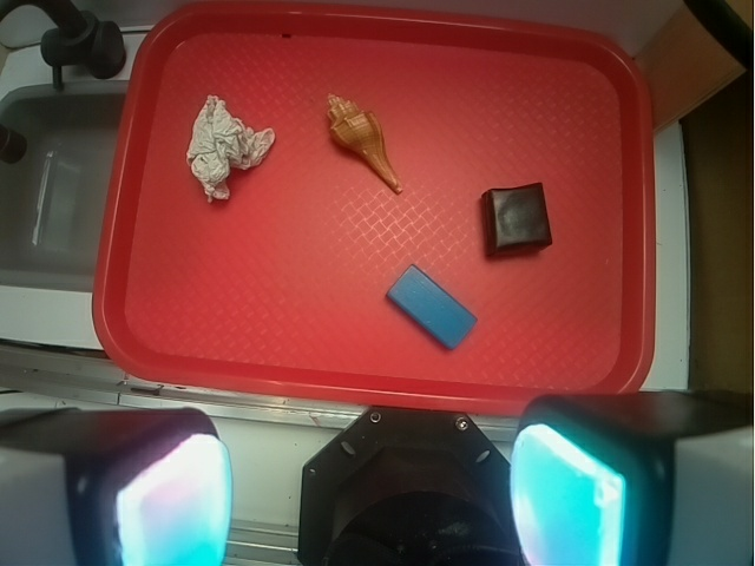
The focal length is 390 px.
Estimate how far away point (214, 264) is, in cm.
30.3
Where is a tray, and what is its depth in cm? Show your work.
Position in the image: (353, 383)
Edges: (110, 185), (653, 229)
Size in the image = sqrt((653 - 110)**2 + (229 - 185)**2) = 545 px
True size ~ 42.6 cm
Distance from the camera = focal length * true size / size in the image = 390 * 42.6 / 545 = 30.5 cm
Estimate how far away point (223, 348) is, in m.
0.298
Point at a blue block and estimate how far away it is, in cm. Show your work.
Position in the image: (431, 305)
Edges: (399, 279), (465, 336)
Size in the image = sqrt((465 - 399)**2 + (336 - 279)**2) = 87 px
True size ~ 6.4 cm
Distance from the camera = focal length * true size / size in the image = 390 * 6.4 / 87 = 28.7 cm
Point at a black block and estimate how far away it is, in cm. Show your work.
Position in the image: (518, 218)
Edges: (483, 224), (546, 214)
Size in the image = sqrt((546 - 483)**2 + (224 - 214)**2) = 64 px
True size ~ 4.6 cm
Distance from the camera = focal length * true size / size in the image = 390 * 4.6 / 64 = 28.0 cm
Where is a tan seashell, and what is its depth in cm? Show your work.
Position in the image: (362, 136)
Edges: (356, 154), (380, 126)
Size in the image = sqrt((380 - 356)**2 + (154 - 126)**2) = 37 px
True size ~ 2.7 cm
Distance from the camera = focal length * true size / size in the image = 390 * 2.7 / 37 = 28.5 cm
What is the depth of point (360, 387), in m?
0.283
